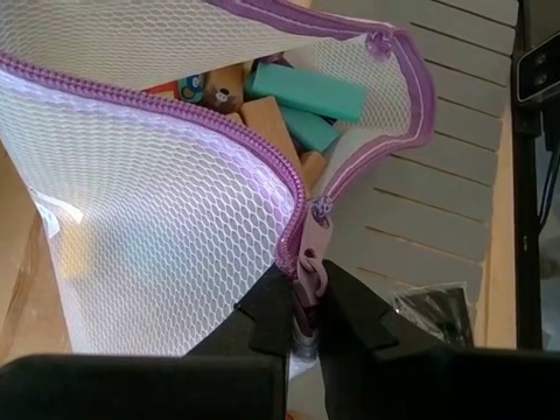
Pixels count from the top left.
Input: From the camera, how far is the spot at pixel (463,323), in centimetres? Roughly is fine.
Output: 29 centimetres
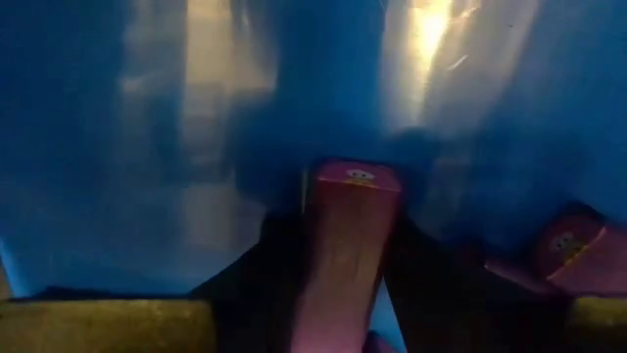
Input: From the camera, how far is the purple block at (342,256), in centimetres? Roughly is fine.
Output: 9 centimetres
